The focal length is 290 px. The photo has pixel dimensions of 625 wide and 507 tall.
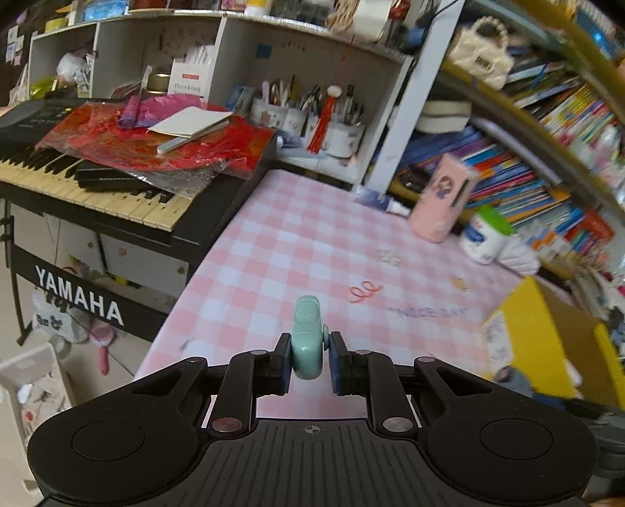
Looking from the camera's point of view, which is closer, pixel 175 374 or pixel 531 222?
pixel 175 374

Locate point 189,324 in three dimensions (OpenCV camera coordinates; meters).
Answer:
(-0.122, 0.054, 0.265)

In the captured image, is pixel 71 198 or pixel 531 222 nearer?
pixel 71 198

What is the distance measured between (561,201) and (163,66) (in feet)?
4.052

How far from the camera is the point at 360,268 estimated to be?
1.337 ft

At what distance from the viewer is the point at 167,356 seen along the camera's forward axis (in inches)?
9.14

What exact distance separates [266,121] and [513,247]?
661mm

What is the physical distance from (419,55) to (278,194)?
36.7 cm

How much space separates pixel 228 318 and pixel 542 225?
2.599 ft

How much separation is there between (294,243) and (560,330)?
45.3cm

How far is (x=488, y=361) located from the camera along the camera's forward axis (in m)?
0.335

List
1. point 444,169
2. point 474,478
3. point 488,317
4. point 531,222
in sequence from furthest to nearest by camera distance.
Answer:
point 531,222 → point 444,169 → point 488,317 → point 474,478

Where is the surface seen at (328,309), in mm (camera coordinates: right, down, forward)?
(17, 46, 334)

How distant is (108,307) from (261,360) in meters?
0.772

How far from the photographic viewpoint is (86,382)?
0.741 metres

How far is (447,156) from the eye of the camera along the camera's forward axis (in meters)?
0.461

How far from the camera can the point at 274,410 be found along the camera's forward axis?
0.750 feet

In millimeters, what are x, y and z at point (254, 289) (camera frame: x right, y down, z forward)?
(-67, 22, 323)

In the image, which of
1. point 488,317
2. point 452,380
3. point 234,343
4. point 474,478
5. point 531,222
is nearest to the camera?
point 474,478

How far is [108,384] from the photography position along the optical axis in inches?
30.59

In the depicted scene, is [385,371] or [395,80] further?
[395,80]

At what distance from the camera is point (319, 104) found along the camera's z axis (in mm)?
643

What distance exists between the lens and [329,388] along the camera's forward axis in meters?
0.260
